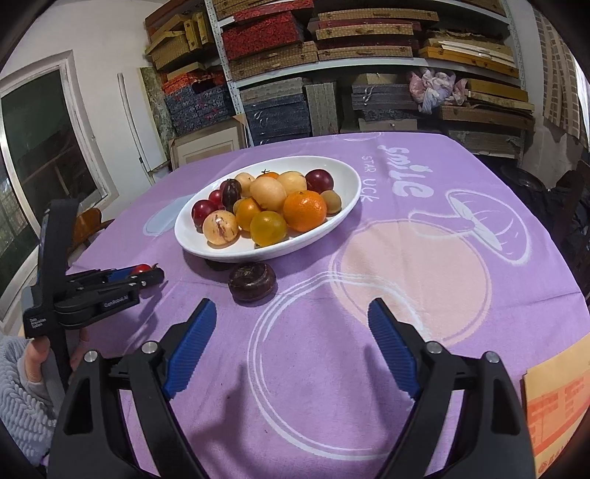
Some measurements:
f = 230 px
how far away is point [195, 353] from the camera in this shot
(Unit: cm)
About 8.6 cm
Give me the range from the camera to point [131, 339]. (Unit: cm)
About 18.7 cm
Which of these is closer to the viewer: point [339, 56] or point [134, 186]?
Point [339, 56]
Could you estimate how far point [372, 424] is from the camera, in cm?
About 10.2 cm
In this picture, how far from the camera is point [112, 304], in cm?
About 14.2 cm
